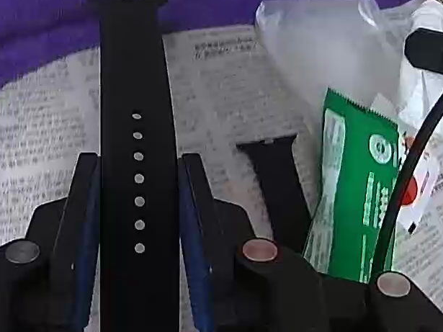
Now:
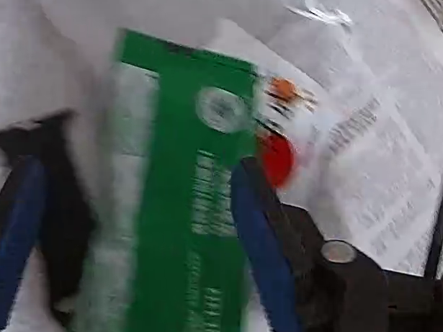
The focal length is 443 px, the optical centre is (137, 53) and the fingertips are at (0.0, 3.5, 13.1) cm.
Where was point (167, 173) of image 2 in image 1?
[351, 183]
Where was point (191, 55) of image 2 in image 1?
[362, 111]
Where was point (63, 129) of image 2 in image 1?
[292, 146]
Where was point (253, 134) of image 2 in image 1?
[395, 168]
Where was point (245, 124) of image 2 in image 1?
[391, 160]
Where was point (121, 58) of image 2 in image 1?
[324, 105]
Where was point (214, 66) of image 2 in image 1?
[375, 120]
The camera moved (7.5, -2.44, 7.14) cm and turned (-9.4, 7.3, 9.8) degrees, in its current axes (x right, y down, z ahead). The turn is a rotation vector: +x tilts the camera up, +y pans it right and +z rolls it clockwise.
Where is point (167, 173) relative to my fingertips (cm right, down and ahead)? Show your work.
Same point in image 1: (351, 183)
Lens distortion: too large to triangulate
Estimated depth ≈ 13.8 cm
Right of the camera ≈ 1.0 cm
Down from the camera ≈ 3.9 cm
From the fingertips = (right, down, depth) - fingertips = (1.0, 3.9, 13.8) - (0.0, 3.5, 13.1) = (1.0, 0.4, 0.7) cm
Is that point where the fingertips would close? maybe
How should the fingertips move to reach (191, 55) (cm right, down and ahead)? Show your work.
Same point in image 1: (362, 111)
Lens distortion: too large to triangulate
Estimated depth ≈ 16.0 cm
Right of the camera = (x - centre x) · depth / focal length = (191 - 137) · 16.0 / 443 = 2.0 cm
Down from the camera = (y - centre y) · depth / focal length = (55 - 53) · 16.0 / 443 = 0.1 cm
From the fingertips = (right, down, depth) - fingertips = (2.0, 0.1, 16.0) - (0.0, 3.5, 13.1) = (2.0, -3.4, 2.9) cm
Is that point where the fingertips would close? no
